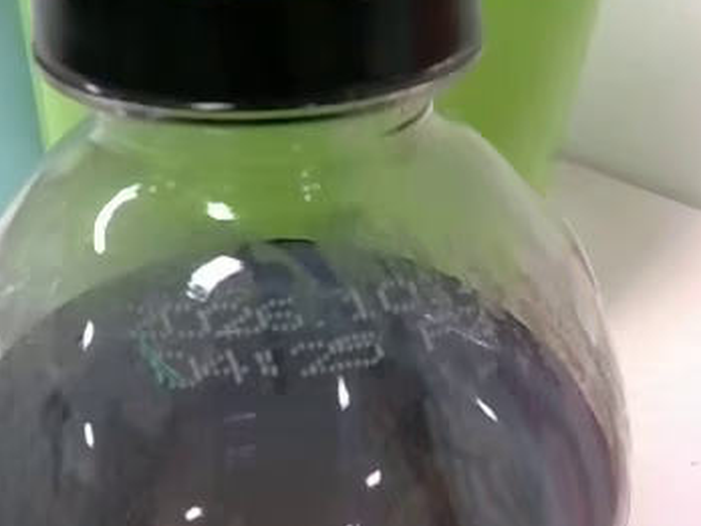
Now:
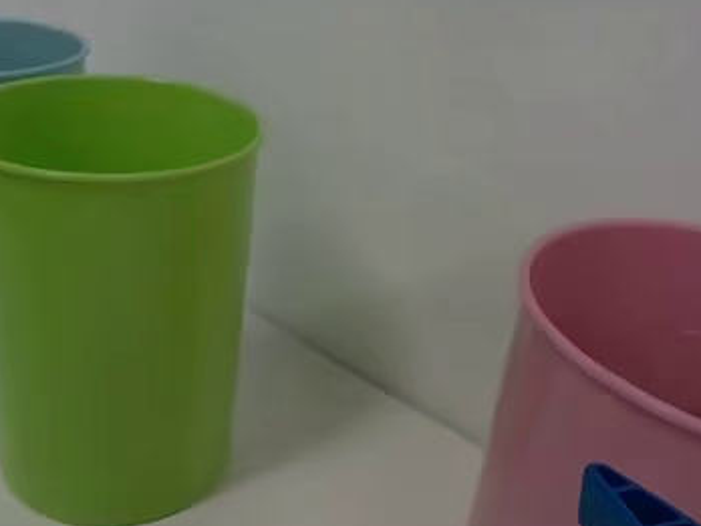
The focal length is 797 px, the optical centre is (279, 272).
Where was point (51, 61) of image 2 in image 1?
out of view
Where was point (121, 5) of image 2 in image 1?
out of view
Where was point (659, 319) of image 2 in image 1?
out of view
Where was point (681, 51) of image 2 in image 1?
out of view
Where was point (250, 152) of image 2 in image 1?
out of view
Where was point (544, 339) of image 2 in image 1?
out of view
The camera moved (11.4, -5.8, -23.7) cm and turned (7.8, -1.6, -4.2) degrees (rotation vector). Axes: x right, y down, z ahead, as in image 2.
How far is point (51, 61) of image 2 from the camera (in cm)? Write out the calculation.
In image 1: out of view, so can't triangulate
Depth by eye ≈ 56.8 cm
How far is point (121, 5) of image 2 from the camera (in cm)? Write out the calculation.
In image 1: out of view, so can't triangulate
Depth by eye ≈ 66.9 cm
